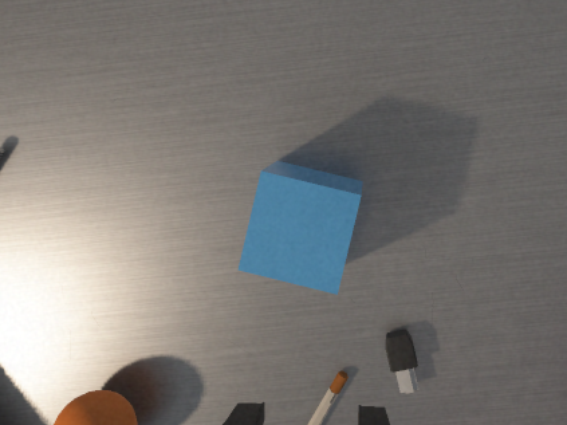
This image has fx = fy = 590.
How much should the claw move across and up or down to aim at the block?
Move 0.8 inches left and 0.2 inches up to align with the block.
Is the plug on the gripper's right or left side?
From what I can see, right.
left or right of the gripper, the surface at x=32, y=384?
Left, as far as I can tell.
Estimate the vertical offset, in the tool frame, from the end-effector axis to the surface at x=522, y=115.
The surface at x=522, y=115 is 2.5 inches up.
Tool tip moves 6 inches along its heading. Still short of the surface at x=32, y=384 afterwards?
yes
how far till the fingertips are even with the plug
Around 8.6 inches to go.
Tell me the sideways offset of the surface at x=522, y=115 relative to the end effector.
From here, 4.4 inches right.
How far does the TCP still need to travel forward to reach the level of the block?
Around 7.0 inches forward.
